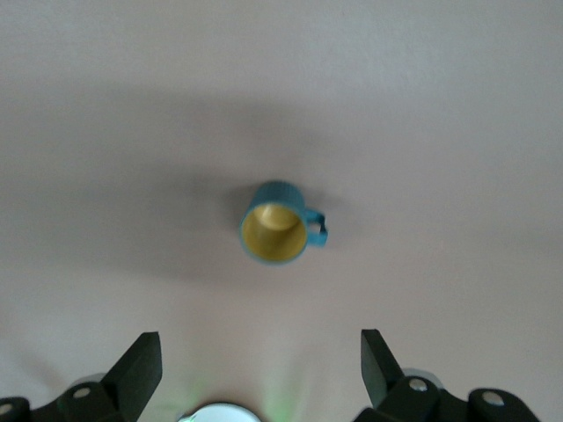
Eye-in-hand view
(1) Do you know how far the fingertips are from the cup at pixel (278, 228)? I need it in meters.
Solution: 0.330 meters
